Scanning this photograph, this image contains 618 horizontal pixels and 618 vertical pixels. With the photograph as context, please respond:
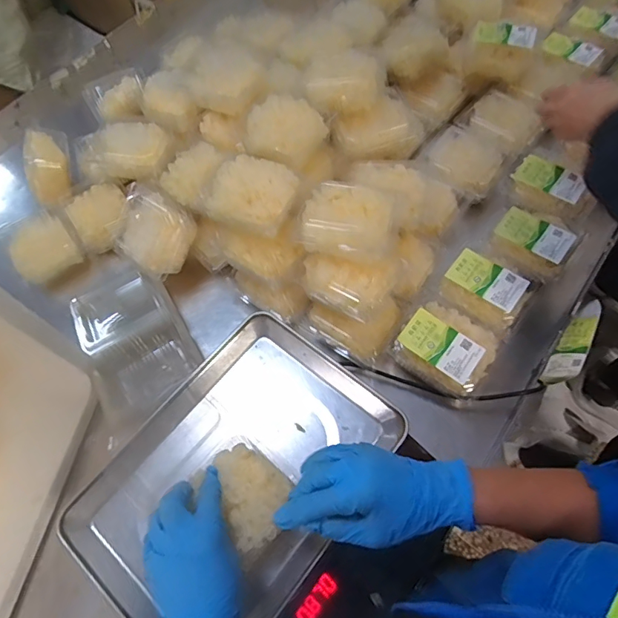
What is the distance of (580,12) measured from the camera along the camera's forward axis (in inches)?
34.31

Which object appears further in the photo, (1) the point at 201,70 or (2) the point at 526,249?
(1) the point at 201,70

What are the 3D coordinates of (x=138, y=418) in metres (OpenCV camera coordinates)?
(-0.223, 0.143, 0.588)

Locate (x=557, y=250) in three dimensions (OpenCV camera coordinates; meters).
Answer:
(0.351, -0.083, 0.631)

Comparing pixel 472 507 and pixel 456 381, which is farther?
pixel 456 381

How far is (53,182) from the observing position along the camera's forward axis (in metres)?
0.756

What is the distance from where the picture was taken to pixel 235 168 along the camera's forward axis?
606mm

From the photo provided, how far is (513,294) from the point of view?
1.997 ft

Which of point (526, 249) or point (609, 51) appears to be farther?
point (609, 51)

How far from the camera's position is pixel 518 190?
0.700 meters

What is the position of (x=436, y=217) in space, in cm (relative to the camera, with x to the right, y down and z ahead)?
(19.6, -14.0, 68.8)

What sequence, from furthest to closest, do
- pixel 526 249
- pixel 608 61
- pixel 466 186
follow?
1. pixel 608 61
2. pixel 466 186
3. pixel 526 249

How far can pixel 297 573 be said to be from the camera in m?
0.459

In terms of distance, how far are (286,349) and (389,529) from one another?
0.790 feet

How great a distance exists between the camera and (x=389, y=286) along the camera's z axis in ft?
1.938

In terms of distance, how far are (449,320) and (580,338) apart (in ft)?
0.677

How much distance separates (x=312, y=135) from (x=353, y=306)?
0.262 metres

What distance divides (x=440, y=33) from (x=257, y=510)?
2.638ft

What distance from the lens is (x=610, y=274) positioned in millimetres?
1108

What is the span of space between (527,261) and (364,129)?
1.039 feet

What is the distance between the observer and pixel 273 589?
0.449 m

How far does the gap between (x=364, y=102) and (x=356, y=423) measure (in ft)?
1.573

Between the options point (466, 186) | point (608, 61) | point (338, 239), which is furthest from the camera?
point (608, 61)
